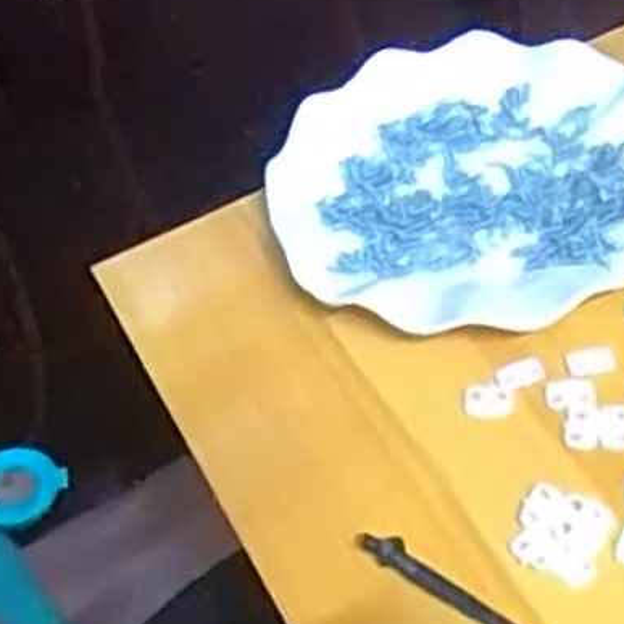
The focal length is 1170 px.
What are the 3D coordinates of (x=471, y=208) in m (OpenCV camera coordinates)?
(0.073, -0.047, 0.527)

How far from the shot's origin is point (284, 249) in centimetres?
50.5

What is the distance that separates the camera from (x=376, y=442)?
0.45 m

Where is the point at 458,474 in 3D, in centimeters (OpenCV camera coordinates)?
(5.6, 6.1, 43.9)

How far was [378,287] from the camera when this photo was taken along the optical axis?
493mm

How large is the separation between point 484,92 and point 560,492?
224 mm

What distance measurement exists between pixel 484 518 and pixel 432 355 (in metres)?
0.08

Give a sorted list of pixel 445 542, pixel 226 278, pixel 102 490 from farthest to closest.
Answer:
pixel 102 490 → pixel 226 278 → pixel 445 542

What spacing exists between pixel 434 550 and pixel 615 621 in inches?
2.69

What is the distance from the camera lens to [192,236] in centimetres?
54.0

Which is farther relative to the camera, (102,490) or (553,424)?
(102,490)

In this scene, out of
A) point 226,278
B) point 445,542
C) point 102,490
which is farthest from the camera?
point 102,490

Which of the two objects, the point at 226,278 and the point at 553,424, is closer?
the point at 553,424

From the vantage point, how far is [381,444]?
45.2 cm

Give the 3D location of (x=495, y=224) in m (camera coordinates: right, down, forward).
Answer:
(0.082, -0.039, 0.516)

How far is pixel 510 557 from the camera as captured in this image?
416mm

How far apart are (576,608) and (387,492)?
8.1cm

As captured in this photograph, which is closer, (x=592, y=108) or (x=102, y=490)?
(x=592, y=108)

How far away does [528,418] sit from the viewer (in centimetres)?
45.1

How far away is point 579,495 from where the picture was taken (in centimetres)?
42.4

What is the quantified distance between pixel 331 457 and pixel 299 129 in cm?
17.3

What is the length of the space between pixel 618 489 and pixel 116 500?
720 millimetres

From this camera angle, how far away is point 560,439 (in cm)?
44.2
